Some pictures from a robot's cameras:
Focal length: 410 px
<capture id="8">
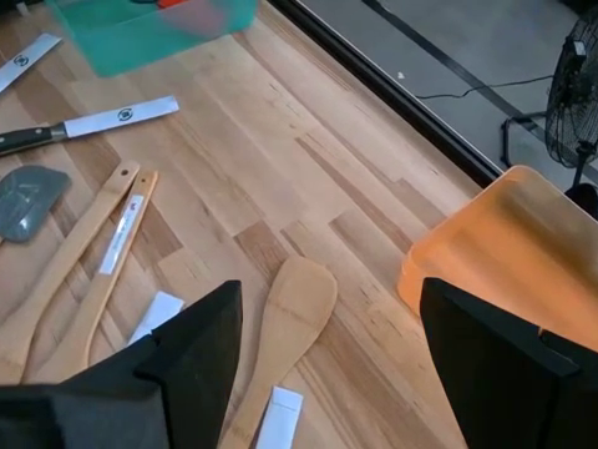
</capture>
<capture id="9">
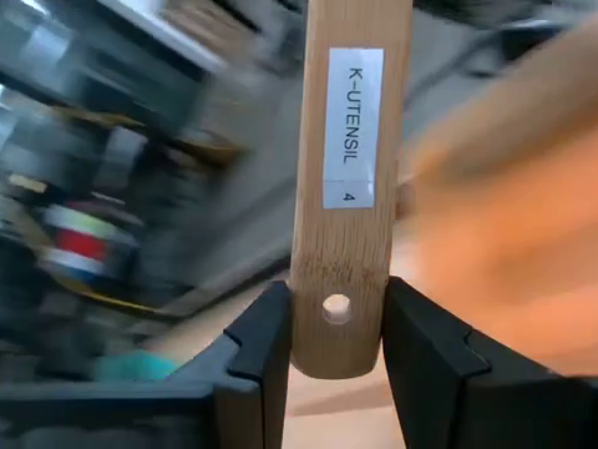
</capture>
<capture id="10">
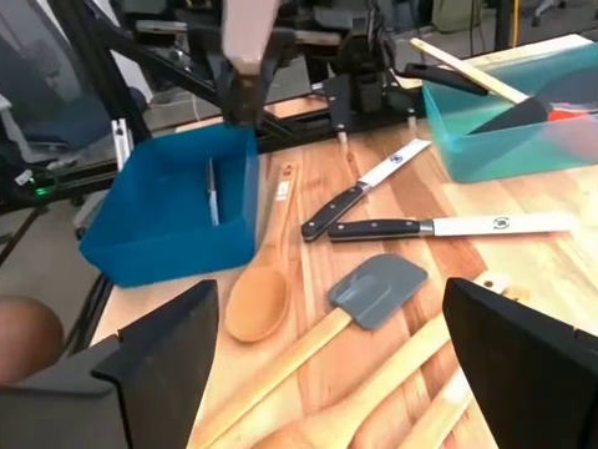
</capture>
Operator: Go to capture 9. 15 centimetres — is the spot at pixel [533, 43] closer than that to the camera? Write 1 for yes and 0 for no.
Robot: 0
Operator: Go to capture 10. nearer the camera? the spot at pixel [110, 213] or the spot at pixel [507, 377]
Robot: That's the spot at pixel [507, 377].
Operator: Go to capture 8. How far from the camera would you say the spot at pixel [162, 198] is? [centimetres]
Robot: Roughly 42.8 centimetres.
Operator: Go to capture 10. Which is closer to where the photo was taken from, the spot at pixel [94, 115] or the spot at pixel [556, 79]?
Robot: The spot at pixel [556, 79] is nearer the lens.
